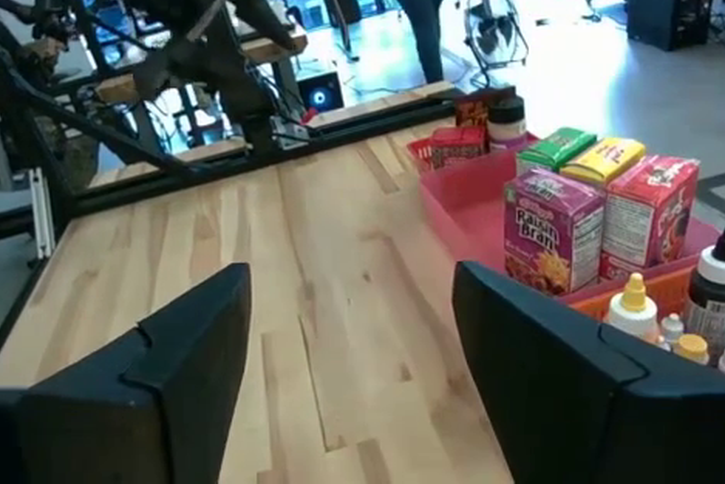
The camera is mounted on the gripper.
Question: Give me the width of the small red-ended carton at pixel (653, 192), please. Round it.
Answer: Looks like 7 cm.

